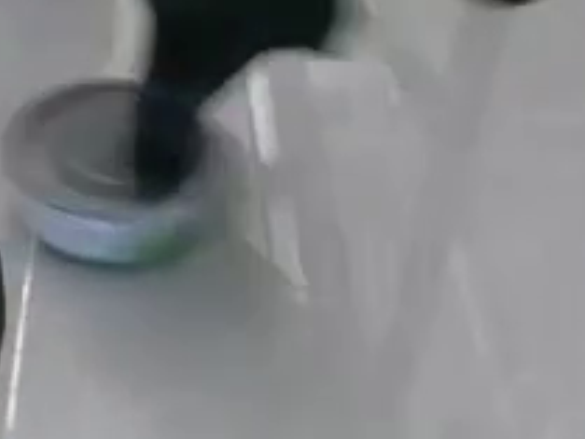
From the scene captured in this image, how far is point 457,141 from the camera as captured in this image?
0.45m

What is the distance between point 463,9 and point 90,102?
0.25 m

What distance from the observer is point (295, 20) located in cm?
27.8

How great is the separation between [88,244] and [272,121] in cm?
12.5

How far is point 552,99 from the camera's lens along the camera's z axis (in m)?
0.48

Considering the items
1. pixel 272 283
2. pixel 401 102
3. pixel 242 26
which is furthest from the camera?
pixel 401 102

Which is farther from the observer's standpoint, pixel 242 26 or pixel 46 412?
pixel 46 412

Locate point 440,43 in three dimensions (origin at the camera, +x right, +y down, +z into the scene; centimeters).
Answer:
(8.2, -9.9, 50.6)

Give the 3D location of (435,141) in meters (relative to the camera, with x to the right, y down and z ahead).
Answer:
(0.069, -0.039, 0.447)

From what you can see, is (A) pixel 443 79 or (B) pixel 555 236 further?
(A) pixel 443 79

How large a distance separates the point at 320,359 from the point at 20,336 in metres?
0.11

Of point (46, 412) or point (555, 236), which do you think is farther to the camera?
point (555, 236)

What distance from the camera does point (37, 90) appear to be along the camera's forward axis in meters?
0.45

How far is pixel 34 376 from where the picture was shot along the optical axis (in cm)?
33.4

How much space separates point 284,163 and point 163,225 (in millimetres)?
84

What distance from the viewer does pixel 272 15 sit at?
276 mm

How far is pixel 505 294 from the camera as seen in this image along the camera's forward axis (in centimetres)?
38.2

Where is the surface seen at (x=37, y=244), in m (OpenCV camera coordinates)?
(-0.108, 0.010, 0.378)

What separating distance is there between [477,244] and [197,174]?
126 mm

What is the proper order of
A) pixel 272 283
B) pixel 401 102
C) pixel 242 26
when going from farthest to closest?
pixel 401 102, pixel 272 283, pixel 242 26

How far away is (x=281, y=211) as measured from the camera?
0.40 m

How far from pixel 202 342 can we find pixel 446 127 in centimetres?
17.7

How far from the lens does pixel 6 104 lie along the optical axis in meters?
0.44
